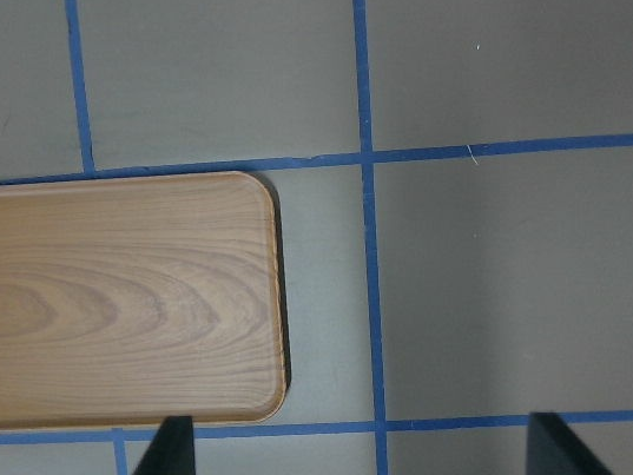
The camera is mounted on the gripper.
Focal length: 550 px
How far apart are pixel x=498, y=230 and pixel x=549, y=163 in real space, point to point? 7.0 cm
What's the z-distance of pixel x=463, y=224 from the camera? 47.1 cm
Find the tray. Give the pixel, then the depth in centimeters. x=112, y=302, 49.4 cm
